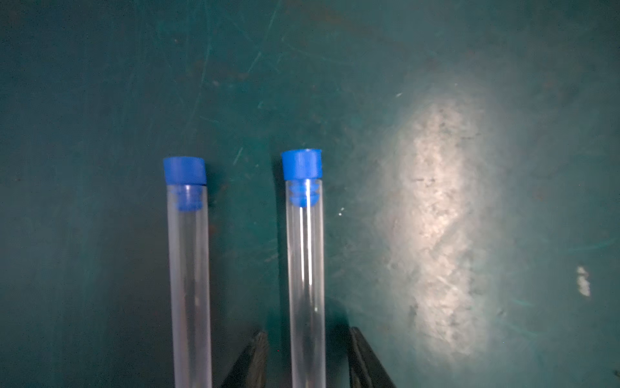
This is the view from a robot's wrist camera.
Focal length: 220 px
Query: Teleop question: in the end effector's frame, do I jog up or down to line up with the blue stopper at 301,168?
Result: Move up.
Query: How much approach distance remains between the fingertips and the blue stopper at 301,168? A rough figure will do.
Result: Estimated 2 centimetres.
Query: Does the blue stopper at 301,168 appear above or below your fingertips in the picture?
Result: The blue stopper at 301,168 appears above the fingertips in the picture.
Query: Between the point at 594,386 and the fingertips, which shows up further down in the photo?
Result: In the photo, the point at 594,386 appears further down.
